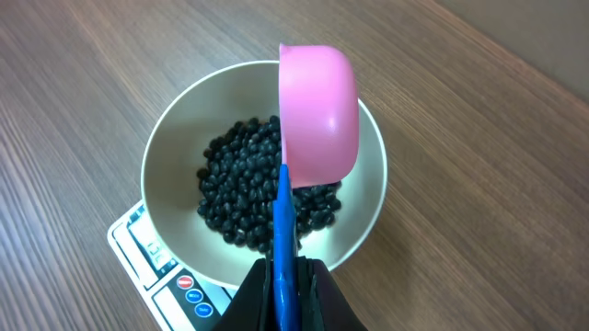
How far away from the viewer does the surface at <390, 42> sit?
36.3cm.
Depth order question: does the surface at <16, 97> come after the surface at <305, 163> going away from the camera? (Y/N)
Y.
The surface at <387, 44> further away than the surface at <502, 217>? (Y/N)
Y.
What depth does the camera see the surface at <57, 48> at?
38.2cm.
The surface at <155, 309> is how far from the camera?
25.2cm.
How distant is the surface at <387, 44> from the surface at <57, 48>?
42.1cm.
